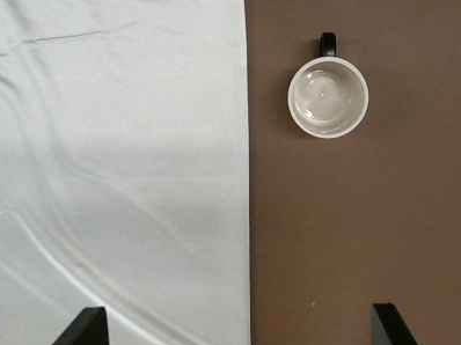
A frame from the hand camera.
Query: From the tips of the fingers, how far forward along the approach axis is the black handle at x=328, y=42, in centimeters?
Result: Something like 40.2 cm.
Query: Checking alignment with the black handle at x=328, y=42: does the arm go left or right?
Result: I'd say right.
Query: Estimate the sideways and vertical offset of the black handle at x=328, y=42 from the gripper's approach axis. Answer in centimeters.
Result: Move the gripper 8.6 cm right and 14.4 cm up.
